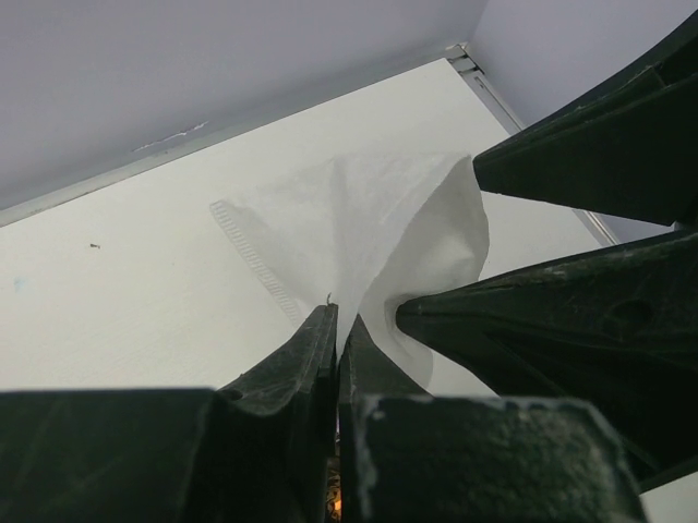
[request] Check whether the distance from the camera to the point at (409, 80) is below 0.4 m. (Y/N)
[reply] N.
[request] What distance is the point at (269, 393) from the camera at (meters)?
[reply] The camera sees the point at (269, 393) at a depth of 0.074 m.
[request] Report the depth value at the point at (586, 448). Measure in meters.
[reply] The camera sees the point at (586, 448) at a depth of 0.031 m.
[request] Is the point at (579, 387) more remote from the camera than the point at (542, 19)? (Y/N)
[reply] N.
[request] At what distance from the camera does the point at (461, 376) appear (meters)?
[reply] The point at (461, 376) lies at roughly 0.489 m from the camera.
[request] How far off is the point at (324, 75) from whoever took this picture (meters)?
[reply] Measured from the camera, the point at (324, 75) is 0.617 m away.
[request] How far are the point at (461, 376) and the point at (269, 393) from each other (meters)?
[reply] Straight-line distance, the point at (461, 376) to the point at (269, 393): 0.450 m.
